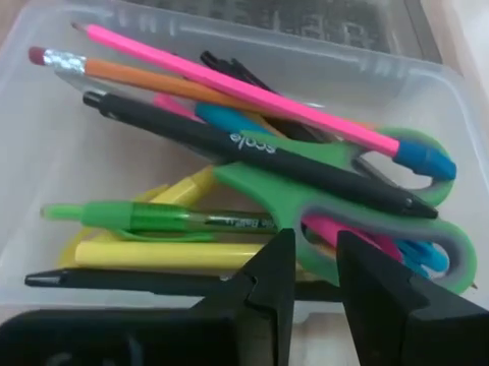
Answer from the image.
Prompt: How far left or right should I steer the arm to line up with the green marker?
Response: Left: 5.0 cm

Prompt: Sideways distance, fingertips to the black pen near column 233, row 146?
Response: Left: 2.9 cm

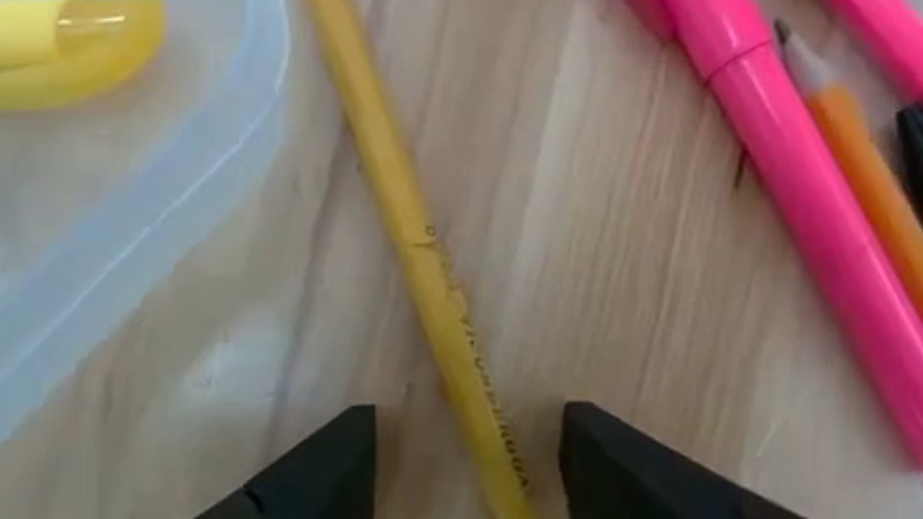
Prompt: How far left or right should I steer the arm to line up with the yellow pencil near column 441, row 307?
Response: Left: 0.6 cm

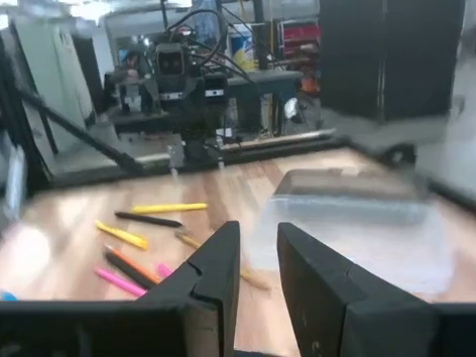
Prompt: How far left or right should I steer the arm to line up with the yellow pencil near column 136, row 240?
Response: Left: 14.3 cm

